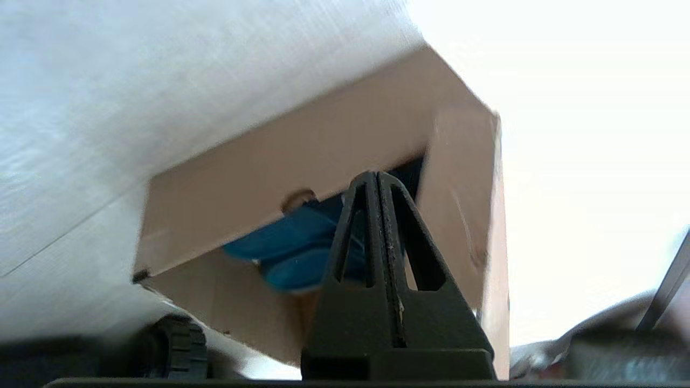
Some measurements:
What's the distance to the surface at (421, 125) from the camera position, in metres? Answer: ~0.248 metres.
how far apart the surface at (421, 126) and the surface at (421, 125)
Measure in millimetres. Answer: ~1 millimetre.
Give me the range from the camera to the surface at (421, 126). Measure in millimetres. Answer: ~248 millimetres.
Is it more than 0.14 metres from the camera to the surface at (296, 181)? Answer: Yes.
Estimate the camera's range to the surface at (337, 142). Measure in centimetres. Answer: ~27.2 centimetres.
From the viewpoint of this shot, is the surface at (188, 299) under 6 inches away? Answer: No.
